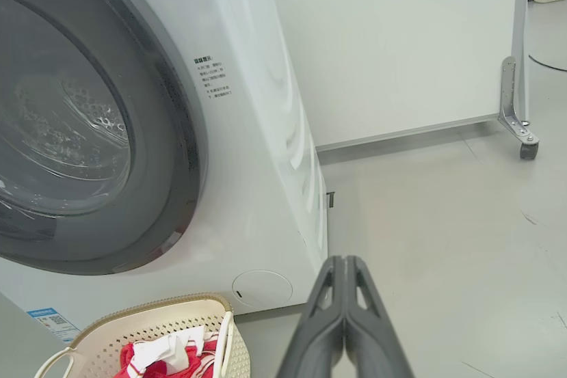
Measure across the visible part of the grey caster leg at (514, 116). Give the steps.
Real span ≈ 24.2 cm
Endpoints: (502, 73), (527, 159)
Apparent span = √((527 − 502)² + (159 − 73)²) = 90 px
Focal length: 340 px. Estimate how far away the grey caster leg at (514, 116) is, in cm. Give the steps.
Depth = focal length × real span / apparent span = 340 × 24.2 / 90 = 91.4 cm
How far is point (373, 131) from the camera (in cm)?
100.2
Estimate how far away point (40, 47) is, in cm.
36.7
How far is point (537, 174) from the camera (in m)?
0.818
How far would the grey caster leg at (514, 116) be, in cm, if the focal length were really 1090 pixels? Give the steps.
Depth = focal length × real span / apparent span = 1090 × 24.2 / 90 = 293.1 cm
